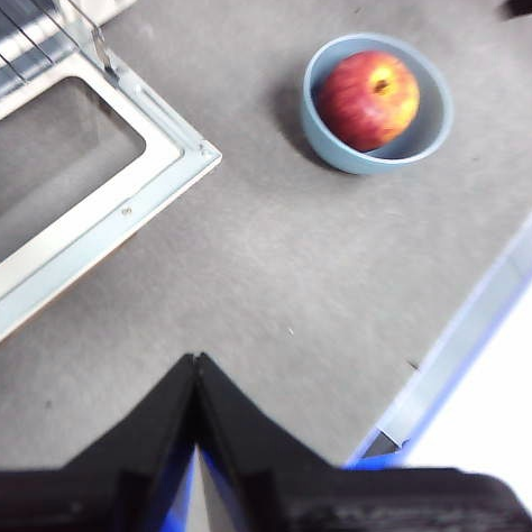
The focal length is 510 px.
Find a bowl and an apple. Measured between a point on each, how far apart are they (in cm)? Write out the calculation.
Bowl: pixel (429, 128), depth ≈ 41.1 cm
Apple: pixel (367, 102), depth ≈ 38.8 cm
Difference across the image ≈ 5.9 cm
Depth difference = 41.1 − 38.8 = 2.3 cm
Distance = √(difference across the image² + depth difference²) = √(5.9² + 2.3²) = 6.3 cm
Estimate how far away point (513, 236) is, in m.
0.444
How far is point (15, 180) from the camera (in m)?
0.403
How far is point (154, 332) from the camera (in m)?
0.378
